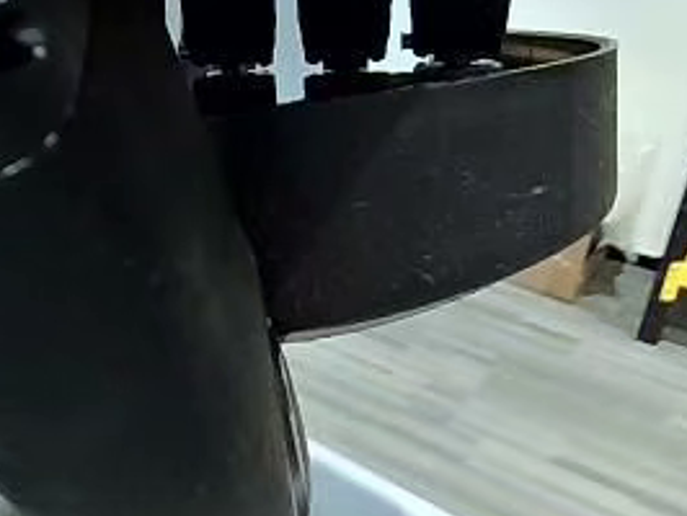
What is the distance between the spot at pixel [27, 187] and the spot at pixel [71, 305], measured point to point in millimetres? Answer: About 12 mm.
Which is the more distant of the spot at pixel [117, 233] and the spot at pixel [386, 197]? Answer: The spot at pixel [386, 197].
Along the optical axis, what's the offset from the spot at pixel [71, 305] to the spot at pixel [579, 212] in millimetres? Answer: About 31 mm.
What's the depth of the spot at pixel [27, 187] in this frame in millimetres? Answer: About 58 mm.
